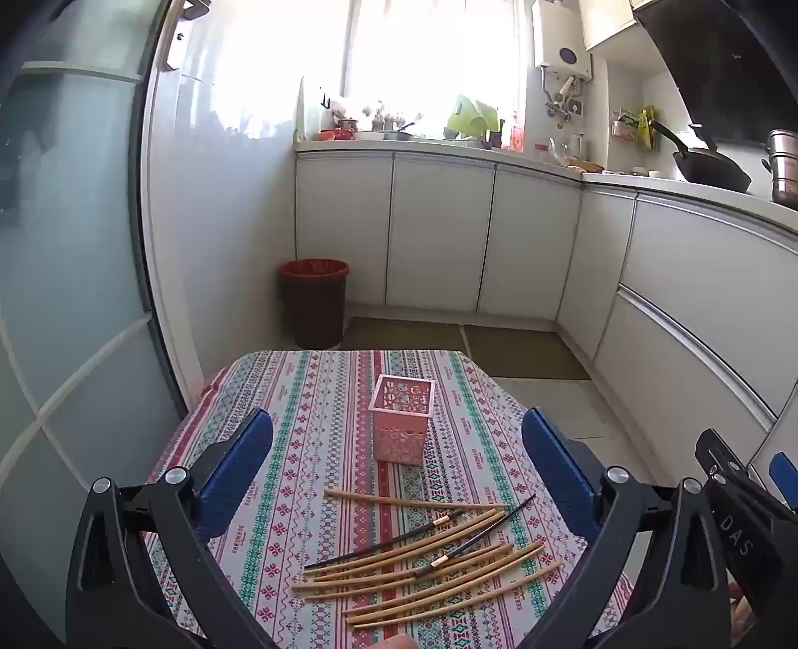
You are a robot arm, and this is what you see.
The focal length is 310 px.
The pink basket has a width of 66 mm.
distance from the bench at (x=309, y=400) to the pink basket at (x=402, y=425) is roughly 208 mm
